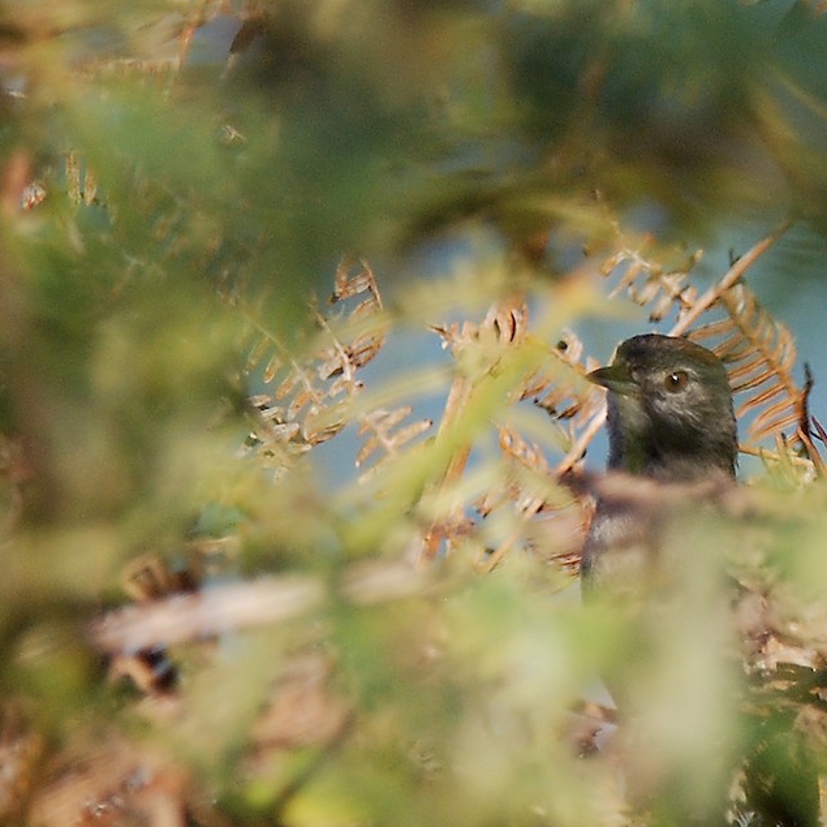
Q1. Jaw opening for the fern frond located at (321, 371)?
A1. 1.9 centimeters

